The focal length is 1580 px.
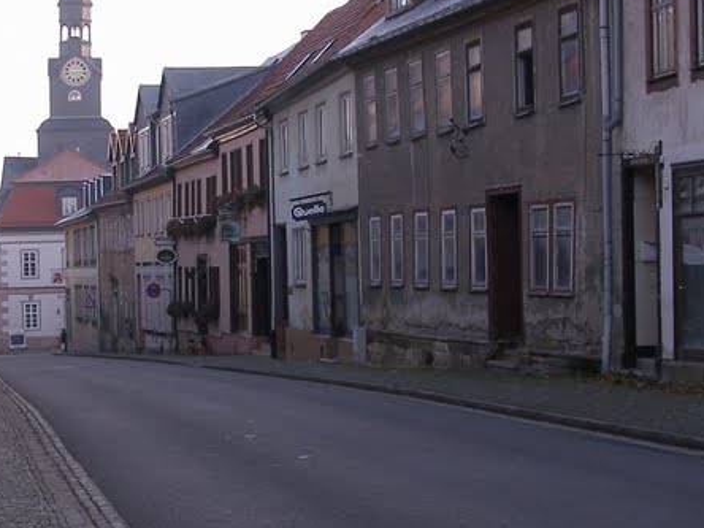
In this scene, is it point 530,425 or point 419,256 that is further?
point 419,256

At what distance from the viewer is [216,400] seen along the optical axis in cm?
2449

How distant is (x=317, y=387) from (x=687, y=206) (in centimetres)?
810

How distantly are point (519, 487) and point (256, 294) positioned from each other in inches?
1373

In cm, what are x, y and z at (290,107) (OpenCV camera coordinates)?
(-169, -433, 4359)

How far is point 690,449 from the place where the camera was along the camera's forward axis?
1561 cm

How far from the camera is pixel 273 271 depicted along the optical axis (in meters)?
44.7

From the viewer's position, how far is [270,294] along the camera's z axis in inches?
1811

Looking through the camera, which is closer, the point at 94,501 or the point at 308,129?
the point at 94,501

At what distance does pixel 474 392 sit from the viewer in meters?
23.1

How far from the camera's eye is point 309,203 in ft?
129

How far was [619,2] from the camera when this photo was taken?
24348 mm

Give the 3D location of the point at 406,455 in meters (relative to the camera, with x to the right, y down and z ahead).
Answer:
(0.53, 1.88, 15.47)

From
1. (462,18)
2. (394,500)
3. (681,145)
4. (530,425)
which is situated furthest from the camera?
(462,18)

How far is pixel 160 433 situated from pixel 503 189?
11.3 metres

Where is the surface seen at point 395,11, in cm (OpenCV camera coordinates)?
(99, -579, 3659)

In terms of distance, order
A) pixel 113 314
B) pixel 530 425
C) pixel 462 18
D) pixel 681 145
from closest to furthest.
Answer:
pixel 530 425 < pixel 681 145 < pixel 462 18 < pixel 113 314

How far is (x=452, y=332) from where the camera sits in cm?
3093

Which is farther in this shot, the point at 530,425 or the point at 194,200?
the point at 194,200

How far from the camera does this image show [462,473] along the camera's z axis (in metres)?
13.9

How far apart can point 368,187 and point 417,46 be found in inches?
167

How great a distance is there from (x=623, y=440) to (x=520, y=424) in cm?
243

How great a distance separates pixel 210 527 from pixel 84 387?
19320mm
